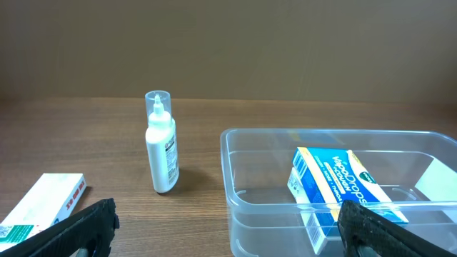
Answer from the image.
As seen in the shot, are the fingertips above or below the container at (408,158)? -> below
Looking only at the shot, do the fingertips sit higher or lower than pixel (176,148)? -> lower
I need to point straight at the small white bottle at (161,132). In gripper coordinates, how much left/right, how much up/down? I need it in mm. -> 84 mm left, 58 mm down
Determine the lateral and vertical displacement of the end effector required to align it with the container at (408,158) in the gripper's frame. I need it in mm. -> 262 mm right, 114 mm down
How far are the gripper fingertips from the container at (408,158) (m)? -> about 0.356 m
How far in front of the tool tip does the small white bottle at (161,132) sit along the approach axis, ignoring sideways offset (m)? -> about 0.184 m
